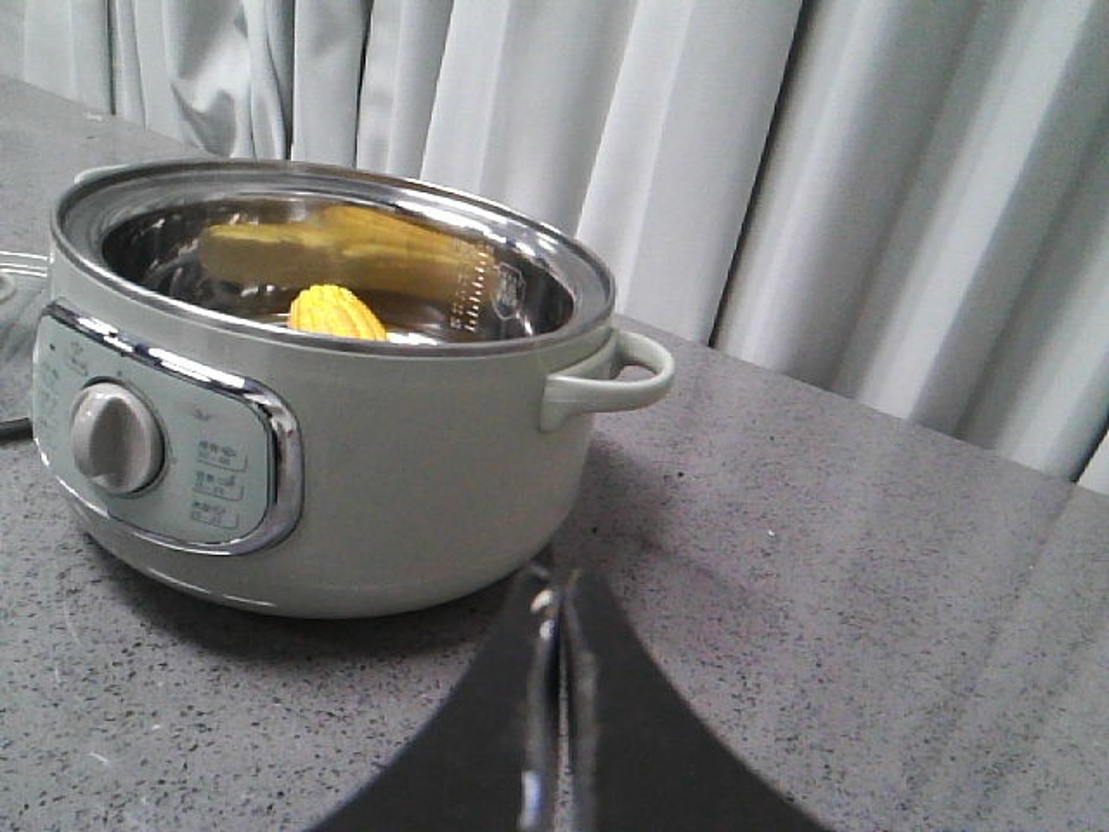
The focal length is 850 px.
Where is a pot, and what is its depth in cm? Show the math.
Pixel: (401, 451)
Opposite edges: (33, 356), (590, 426)
Size in pixels = √((590 − 33)² + (426 − 356)²) = 561 px
Real size ≈ 21.6 cm
Distance = focal length × real size ÷ size in pixels = 850 × 21.6 ÷ 561 = 32.7 cm
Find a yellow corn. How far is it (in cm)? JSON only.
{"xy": [338, 312], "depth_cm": 41.0}
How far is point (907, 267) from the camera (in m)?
0.676
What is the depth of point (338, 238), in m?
0.484
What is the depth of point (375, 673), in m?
0.334
